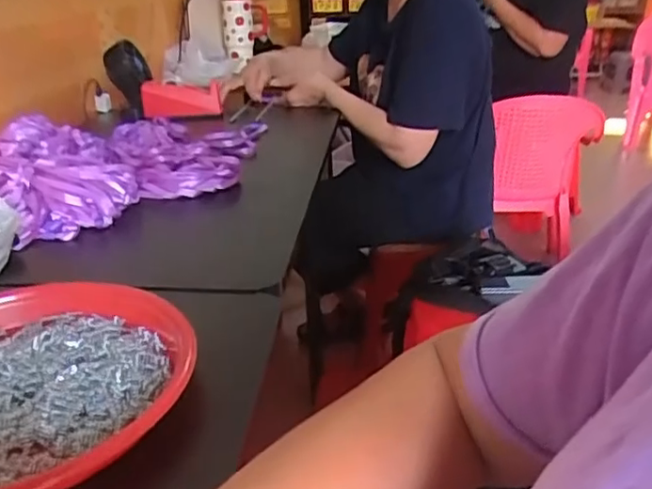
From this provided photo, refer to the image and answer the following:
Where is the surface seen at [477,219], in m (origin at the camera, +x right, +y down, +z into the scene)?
(0.340, -0.056, 1.375)

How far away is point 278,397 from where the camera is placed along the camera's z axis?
67.40 inches

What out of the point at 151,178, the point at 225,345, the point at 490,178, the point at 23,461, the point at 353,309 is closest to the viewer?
the point at 23,461

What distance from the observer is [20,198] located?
736 millimetres

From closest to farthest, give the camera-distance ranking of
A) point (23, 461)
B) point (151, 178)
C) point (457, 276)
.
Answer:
point (23, 461) < point (151, 178) < point (457, 276)

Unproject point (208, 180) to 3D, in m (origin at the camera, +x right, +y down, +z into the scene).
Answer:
(-0.154, -0.084, 0.797)

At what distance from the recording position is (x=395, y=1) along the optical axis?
1.27 meters

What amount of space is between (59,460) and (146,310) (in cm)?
15.7

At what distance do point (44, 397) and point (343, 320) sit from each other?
1.32m

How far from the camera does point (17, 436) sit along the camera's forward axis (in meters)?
0.39

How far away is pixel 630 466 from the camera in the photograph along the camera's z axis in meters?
0.21

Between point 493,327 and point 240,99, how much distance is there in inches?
49.45

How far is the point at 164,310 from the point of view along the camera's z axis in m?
0.49

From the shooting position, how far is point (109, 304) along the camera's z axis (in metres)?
0.52

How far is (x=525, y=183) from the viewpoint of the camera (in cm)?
192.6

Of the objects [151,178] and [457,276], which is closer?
[151,178]

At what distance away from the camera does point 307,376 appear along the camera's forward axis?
1757mm

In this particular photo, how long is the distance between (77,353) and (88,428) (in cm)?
8.3

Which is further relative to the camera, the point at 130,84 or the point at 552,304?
the point at 130,84

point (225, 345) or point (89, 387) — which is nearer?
point (89, 387)

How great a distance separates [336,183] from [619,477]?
1291 millimetres

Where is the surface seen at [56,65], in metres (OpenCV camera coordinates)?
(-0.484, -0.323, 1.097)

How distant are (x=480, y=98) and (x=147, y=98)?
2.170 feet
